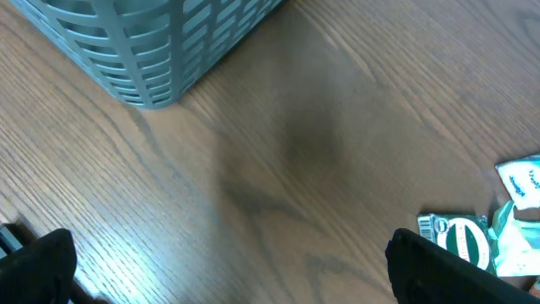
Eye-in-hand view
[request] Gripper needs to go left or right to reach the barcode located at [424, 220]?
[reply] Right.
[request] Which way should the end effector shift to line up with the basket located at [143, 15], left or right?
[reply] Left.
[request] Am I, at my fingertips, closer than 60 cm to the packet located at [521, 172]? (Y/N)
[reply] Y.
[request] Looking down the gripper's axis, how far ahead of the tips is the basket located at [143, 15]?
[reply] Approximately 10.7 cm.
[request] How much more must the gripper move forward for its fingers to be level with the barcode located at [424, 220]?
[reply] Approximately 20.0 cm.
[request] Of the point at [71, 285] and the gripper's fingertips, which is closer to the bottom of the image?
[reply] The point at [71, 285].
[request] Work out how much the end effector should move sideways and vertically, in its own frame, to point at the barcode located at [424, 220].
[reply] Right by 21.1 cm, then down by 16.2 cm.
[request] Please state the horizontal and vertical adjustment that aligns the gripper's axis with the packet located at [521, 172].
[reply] Right by 33.8 cm, then down by 12.9 cm.
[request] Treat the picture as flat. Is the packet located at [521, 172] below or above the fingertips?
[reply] Above.
